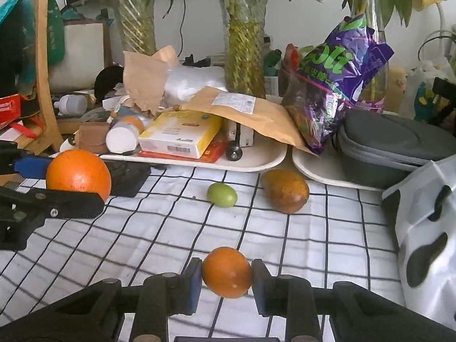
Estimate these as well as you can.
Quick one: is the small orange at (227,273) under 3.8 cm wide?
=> Yes
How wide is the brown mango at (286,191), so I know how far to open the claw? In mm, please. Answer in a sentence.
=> The brown mango at (286,191) is approximately 48 mm in width.
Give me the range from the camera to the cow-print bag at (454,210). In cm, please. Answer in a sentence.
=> The cow-print bag at (454,210) appears at a camera distance of 19.6 cm.
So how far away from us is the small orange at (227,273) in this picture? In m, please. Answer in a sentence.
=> The small orange at (227,273) sits 0.129 m from the camera.
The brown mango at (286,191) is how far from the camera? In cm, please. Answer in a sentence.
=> Seen from the camera, the brown mango at (286,191) lies at a depth of 29.8 cm.
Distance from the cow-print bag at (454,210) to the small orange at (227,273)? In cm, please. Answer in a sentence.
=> The small orange at (227,273) and the cow-print bag at (454,210) are 23.7 cm apart.
